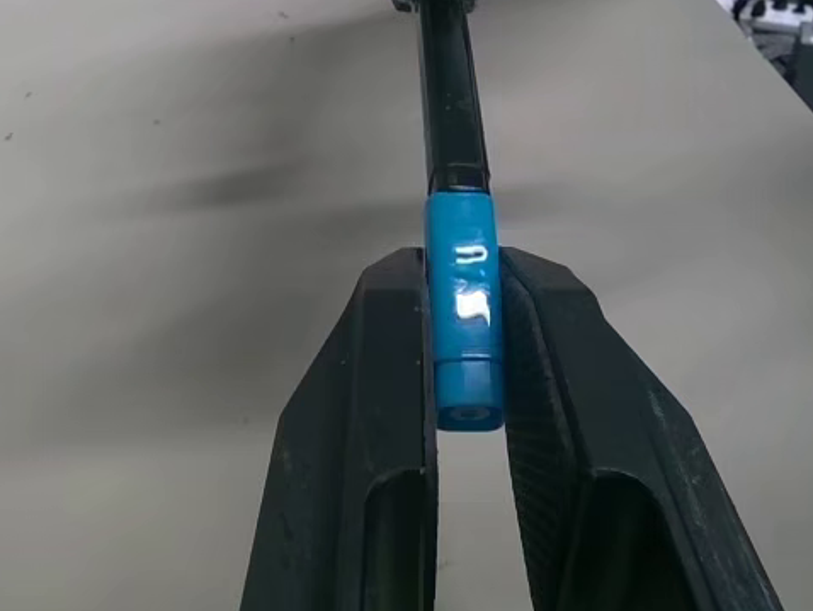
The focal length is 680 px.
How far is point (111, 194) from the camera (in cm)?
21.9
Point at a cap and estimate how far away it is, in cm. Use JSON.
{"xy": [463, 334], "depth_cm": 8.7}
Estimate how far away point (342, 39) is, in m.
0.268
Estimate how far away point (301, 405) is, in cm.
7.0
